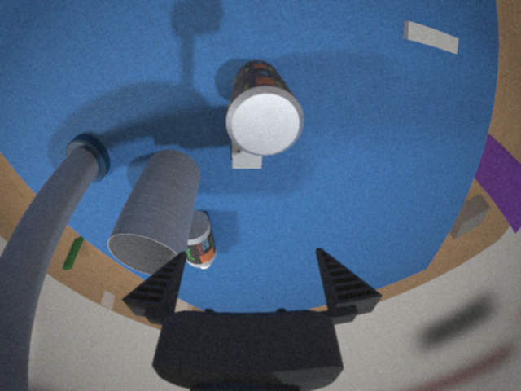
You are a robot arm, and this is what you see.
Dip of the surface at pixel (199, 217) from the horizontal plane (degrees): 90
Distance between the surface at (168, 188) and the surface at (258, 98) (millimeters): 166
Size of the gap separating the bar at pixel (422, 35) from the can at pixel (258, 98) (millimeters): 184
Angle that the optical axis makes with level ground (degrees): 46
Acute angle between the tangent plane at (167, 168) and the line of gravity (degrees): 1
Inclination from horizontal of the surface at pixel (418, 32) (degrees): 0
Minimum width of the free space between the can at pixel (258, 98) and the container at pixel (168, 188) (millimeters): 119
